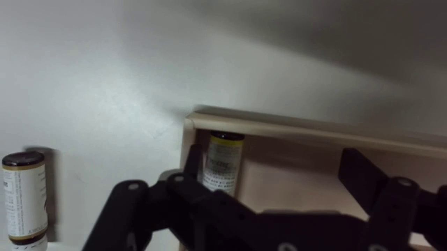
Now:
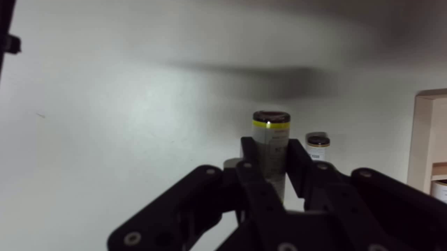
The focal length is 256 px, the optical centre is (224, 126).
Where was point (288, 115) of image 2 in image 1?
moved
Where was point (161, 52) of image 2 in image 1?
out of view
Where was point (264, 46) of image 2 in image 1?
out of view
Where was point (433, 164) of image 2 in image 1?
hidden
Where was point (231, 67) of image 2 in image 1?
out of view
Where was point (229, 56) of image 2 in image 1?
out of view
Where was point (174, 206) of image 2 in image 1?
on the gripper
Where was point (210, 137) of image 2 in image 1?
out of view
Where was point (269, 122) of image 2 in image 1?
moved
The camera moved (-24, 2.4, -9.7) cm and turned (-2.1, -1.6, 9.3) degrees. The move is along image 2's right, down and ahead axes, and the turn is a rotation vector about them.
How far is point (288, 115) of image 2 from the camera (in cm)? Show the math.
Match in image 1: it moved, so can't triangulate
Depth by eye: about 16.5 cm
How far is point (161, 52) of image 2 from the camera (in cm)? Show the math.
Match in image 1: out of view, so can't triangulate
Depth by eye: about 27.0 cm
